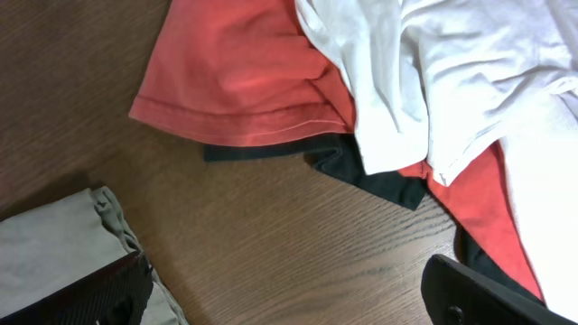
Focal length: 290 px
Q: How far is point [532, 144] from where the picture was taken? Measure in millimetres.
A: 182 mm
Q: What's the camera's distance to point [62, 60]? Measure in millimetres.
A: 203 mm
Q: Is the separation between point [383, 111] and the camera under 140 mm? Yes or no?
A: no
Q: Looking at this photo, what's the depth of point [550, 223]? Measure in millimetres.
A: 196 mm
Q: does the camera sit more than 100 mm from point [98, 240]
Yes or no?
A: yes
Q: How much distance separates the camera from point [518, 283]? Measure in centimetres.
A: 20.8 cm
